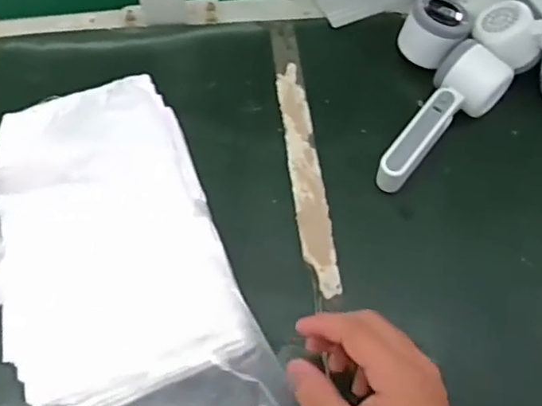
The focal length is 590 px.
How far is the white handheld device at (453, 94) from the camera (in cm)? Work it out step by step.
Endpoints: (493, 53), (384, 192)
Actual size: about 15.9 cm
Apparent size = sqrt((493 - 384)^2 + (192 - 53)^2) = 177 px
Distance from the camera = focal length * actual size / apparent size = 590 * 15.9 / 177 = 53.0 cm
